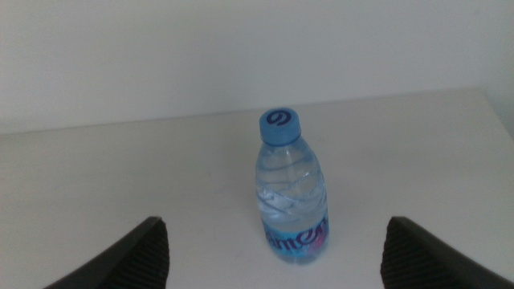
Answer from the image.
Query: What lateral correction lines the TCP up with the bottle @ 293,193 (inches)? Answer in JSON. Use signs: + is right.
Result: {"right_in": 0.9}
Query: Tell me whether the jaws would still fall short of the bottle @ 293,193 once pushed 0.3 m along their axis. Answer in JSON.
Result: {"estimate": false}
